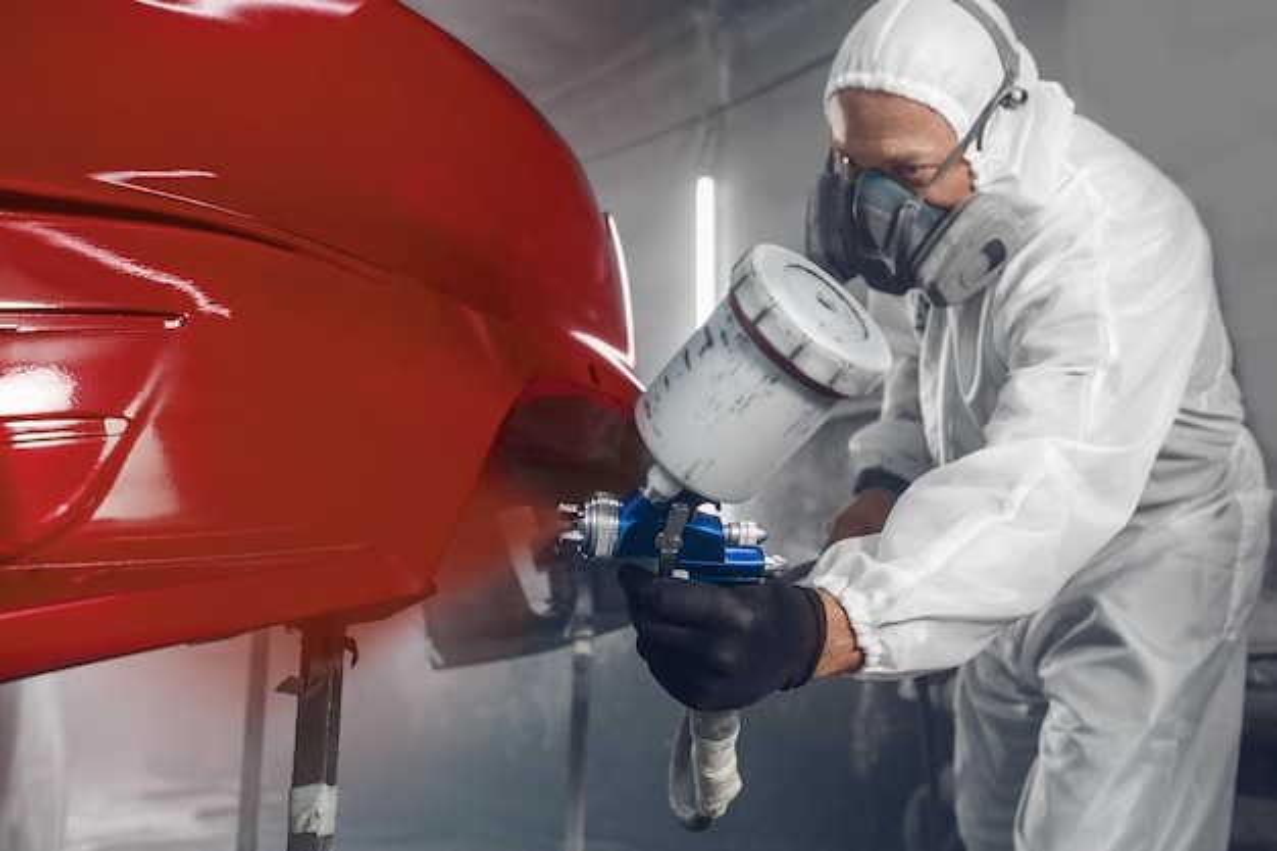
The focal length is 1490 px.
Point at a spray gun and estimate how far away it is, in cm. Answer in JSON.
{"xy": [733, 458], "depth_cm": 85.2}
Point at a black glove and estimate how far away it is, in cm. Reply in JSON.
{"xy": [725, 637], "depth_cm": 89.7}
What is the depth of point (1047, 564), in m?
1.036
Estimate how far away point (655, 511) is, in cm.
88.8
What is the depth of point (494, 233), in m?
0.896
